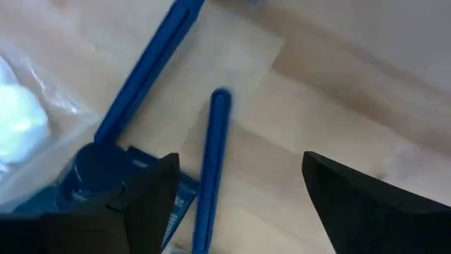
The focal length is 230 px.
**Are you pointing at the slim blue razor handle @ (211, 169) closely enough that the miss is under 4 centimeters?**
Yep.

